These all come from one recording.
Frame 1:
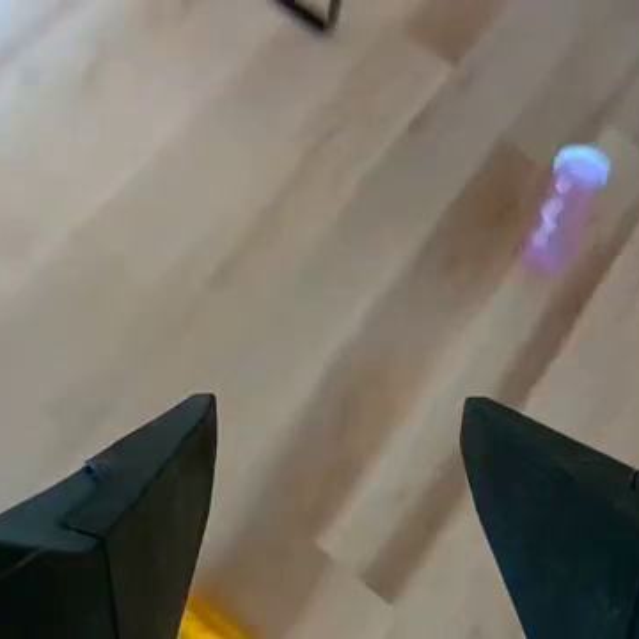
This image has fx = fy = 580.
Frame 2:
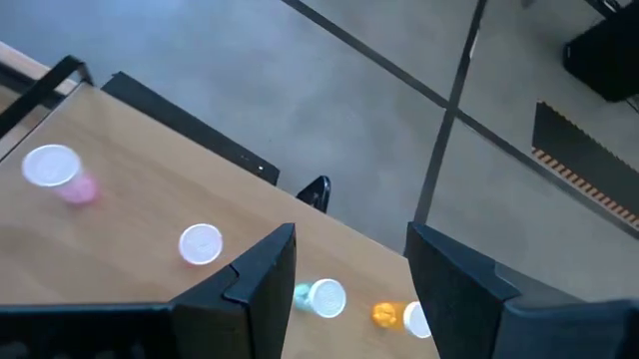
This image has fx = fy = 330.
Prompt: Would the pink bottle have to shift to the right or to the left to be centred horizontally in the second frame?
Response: right

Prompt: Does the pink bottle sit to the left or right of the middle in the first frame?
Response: right

